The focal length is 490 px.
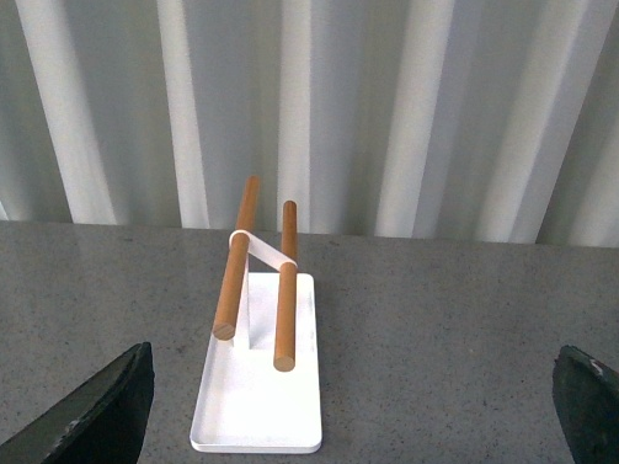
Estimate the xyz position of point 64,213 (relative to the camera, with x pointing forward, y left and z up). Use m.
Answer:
(0.763, 0.382, 0.029)

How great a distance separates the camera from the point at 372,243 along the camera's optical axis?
0.706 m

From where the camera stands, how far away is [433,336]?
1.727 feet

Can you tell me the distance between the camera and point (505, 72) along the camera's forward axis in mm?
640

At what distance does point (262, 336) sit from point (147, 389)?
0.422 meters

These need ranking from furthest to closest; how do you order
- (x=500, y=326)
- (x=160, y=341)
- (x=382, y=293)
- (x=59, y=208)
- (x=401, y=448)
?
(x=59, y=208), (x=382, y=293), (x=500, y=326), (x=160, y=341), (x=401, y=448)

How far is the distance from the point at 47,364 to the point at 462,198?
0.581 metres

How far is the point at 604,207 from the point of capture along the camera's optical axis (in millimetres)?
704

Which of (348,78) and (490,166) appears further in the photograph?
(490,166)

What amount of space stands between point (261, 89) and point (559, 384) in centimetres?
60.3

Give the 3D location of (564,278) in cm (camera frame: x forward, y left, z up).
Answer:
(64.6, -33.6, -6.2)

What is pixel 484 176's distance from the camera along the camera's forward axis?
71.8 cm

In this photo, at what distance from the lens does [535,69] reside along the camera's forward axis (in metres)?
0.617

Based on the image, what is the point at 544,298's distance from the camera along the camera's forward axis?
603mm

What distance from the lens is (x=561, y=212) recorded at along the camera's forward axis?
2.438 feet

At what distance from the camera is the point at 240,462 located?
1.240ft

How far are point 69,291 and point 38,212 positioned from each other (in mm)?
258

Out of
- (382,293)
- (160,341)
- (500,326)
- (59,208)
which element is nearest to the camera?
(160,341)

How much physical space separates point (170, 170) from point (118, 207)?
9.8 centimetres

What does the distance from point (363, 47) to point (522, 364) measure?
1.337 feet

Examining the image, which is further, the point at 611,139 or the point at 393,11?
the point at 611,139

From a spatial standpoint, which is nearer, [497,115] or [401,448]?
[401,448]

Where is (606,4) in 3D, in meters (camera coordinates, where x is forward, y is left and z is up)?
(0.565, -0.333, 0.255)
